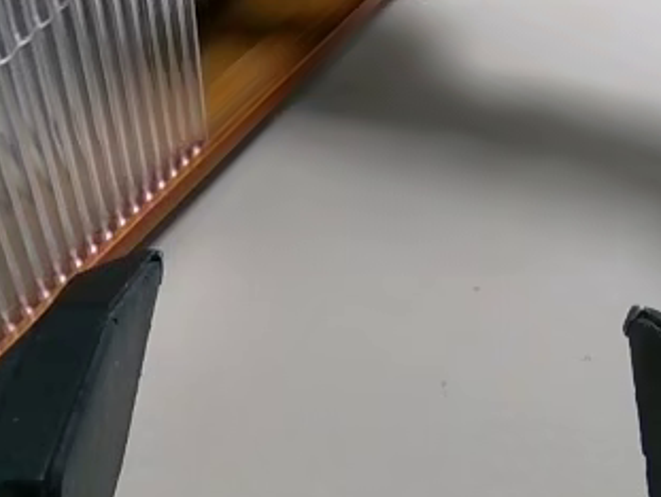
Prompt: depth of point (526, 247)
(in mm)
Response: 286mm

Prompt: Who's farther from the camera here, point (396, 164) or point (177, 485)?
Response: Point (396, 164)

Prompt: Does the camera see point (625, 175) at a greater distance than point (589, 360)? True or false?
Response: True

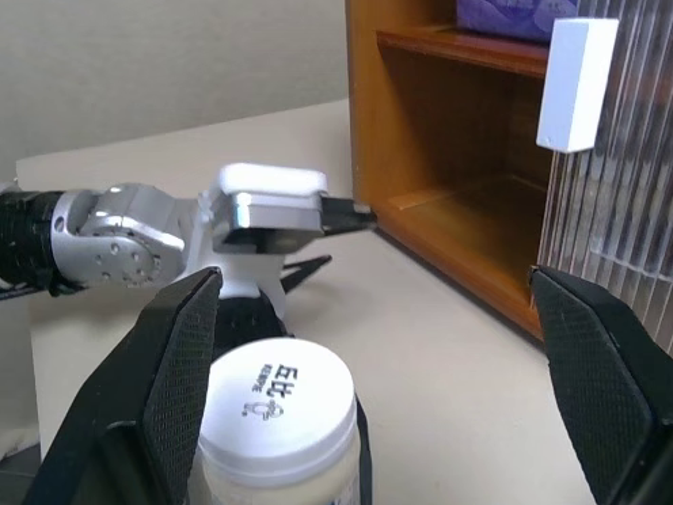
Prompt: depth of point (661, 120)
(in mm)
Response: 212mm

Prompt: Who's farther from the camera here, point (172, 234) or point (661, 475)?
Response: Point (172, 234)

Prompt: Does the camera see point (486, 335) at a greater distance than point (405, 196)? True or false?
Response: False

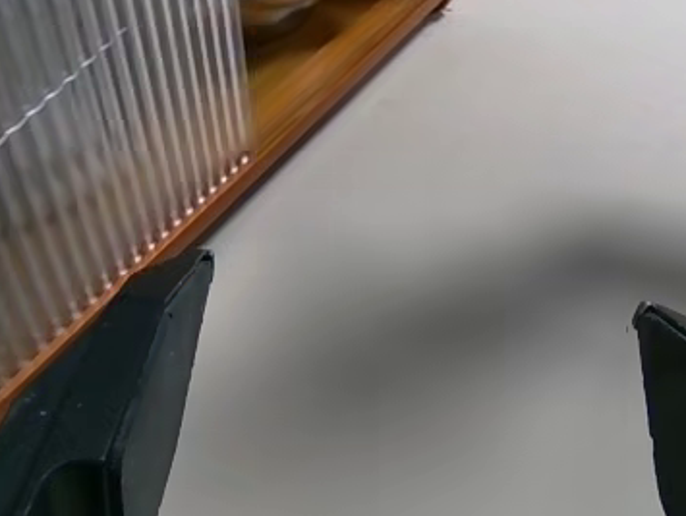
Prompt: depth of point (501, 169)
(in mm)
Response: 327mm

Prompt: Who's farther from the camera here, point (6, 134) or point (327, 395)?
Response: Point (327, 395)

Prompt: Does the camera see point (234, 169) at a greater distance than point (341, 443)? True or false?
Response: True

